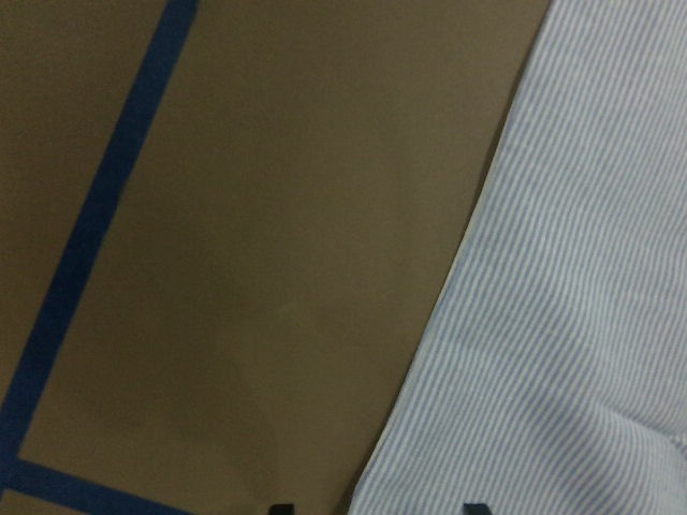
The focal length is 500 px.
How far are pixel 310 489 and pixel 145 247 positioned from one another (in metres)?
0.095

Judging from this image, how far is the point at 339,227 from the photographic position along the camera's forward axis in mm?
165

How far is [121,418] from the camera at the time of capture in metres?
0.157

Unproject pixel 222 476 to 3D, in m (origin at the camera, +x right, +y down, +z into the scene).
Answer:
(-0.039, 0.069, 0.160)

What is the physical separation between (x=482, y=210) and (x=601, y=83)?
63 mm

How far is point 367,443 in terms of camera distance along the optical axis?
16.5 cm

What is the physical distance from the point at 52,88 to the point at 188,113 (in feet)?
0.138

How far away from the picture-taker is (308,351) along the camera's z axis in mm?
163

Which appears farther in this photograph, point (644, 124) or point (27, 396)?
point (644, 124)

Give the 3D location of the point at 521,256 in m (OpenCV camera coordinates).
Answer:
(0.060, -0.001, 0.170)

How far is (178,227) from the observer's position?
15.9 centimetres

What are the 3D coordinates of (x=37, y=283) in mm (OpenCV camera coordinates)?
(-95, 7, 154)

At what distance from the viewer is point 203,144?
0.526 feet

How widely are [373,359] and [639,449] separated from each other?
0.099 meters

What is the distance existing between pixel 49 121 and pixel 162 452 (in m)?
0.110

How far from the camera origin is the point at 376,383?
0.544 feet

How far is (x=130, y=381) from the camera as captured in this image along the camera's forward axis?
0.515ft

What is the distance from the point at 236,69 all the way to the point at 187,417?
0.113 m

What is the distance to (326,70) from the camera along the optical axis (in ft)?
0.541

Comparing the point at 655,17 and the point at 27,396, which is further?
the point at 655,17
